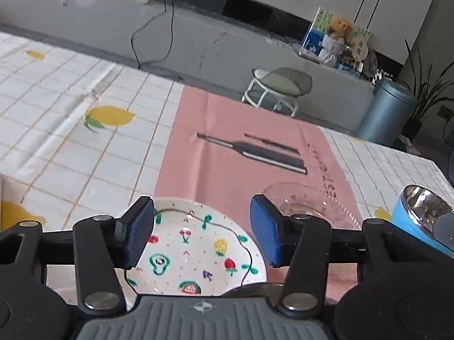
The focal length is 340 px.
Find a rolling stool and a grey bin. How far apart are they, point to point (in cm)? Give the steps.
Rolling stool: at (284, 85), depth: about 160.1 cm
Grey bin: at (392, 105), depth: about 162.4 cm
Gap in the image plane: about 63.6 cm
Depth gap = 162.4 - 160.1 = 2.3 cm
Straight-line distance = sqrt(gap in the image plane^2 + depth gap^2) = sqrt(63.6^2 + 2.3^2) = 63.6 cm
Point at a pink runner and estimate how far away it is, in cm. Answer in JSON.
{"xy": [201, 171], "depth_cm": 43.5}
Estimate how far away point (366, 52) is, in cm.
188.2
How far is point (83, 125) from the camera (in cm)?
43.7
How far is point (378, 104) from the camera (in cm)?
169.6
